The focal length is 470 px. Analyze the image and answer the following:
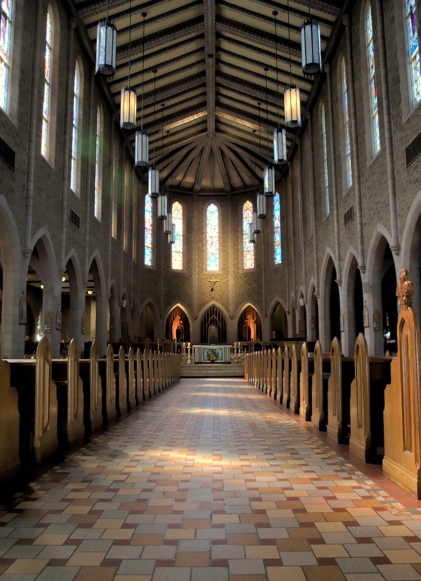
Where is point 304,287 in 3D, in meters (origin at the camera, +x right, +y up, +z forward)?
(4.08, 0.15, 20.41)

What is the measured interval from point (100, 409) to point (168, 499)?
3207mm

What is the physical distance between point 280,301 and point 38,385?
22.0 m

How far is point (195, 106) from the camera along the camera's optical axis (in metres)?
21.4

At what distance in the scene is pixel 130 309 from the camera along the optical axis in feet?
73.7

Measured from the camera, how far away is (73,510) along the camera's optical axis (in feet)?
9.32

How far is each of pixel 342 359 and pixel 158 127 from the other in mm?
18269

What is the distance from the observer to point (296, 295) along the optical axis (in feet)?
73.8

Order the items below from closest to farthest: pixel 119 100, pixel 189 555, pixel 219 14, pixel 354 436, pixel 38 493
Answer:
pixel 189 555, pixel 38 493, pixel 354 436, pixel 219 14, pixel 119 100

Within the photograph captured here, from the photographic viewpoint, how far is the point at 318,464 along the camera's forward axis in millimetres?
3975

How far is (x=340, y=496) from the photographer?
3104mm

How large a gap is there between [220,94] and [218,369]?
11.9m

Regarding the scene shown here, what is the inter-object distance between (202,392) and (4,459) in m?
8.45

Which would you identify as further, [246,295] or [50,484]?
[246,295]

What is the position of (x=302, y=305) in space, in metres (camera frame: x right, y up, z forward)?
(4.30, -0.72, 21.98)

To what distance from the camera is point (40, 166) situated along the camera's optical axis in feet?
37.4

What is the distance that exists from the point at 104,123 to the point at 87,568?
17.7 meters

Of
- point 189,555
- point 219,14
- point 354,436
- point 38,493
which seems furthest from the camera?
point 219,14

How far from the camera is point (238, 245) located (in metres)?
27.9

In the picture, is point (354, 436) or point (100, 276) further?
point (100, 276)

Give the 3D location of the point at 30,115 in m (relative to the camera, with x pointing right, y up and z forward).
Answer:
(-4.10, 4.00, 10.68)

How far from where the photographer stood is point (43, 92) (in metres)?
11.5

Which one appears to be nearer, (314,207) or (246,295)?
(314,207)
